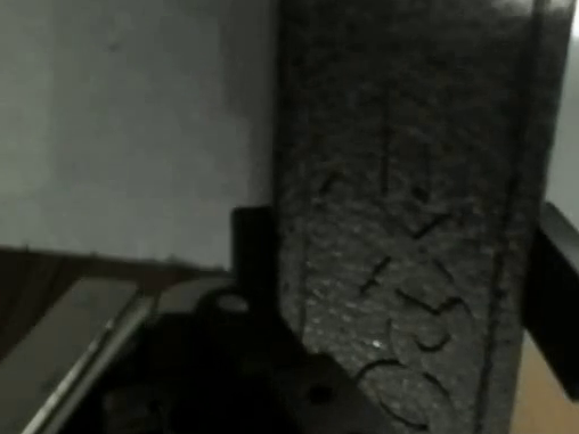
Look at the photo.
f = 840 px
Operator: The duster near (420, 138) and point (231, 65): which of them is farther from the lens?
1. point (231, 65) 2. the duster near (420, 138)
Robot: 1.
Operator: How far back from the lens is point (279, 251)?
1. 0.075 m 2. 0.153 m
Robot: 2.
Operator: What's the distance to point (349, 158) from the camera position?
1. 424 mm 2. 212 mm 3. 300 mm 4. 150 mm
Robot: 4.
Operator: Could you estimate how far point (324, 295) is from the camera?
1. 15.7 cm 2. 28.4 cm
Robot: 1.
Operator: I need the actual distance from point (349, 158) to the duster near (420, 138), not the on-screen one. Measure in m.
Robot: 0.013 m
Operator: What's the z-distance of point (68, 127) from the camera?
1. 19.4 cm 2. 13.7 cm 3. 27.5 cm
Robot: 1.
